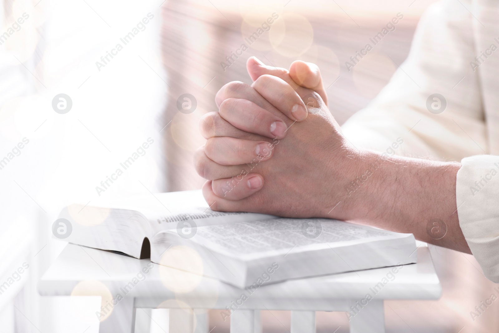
Q: Estimate the camera's range to the open bible.
a: 18.7 cm
b: 33.2 cm
c: 58.9 cm
A: b
Q: Estimate the camera's range to the surface at (412,184).
a: 12.3 cm
b: 40.0 cm
c: 72.2 cm
d: 22.1 cm
A: b
Q: Estimate the camera's range to the surface at (99,238).
a: 16.5 cm
b: 36.4 cm
c: 7.5 cm
A: b
Q: Estimate the camera's range to the surface at (433,229).
a: 38.8 cm
b: 15.2 cm
c: 24.3 cm
d: 61.8 cm
A: a
Q: Estimate the camera's range to the surface at (482,177).
a: 36.4 cm
b: 19.4 cm
A: a
Q: dist the open bible at (233,238) to the surface at (433,229)?
a: 22.8 cm
b: 16.2 cm
c: 11.5 cm
d: 8.2 cm
A: b
Q: Measure how far the surface at (99,238) and the surface at (482,177) are from each other.
a: 14.6 cm
b: 54.6 cm
c: 28.2 cm
A: c
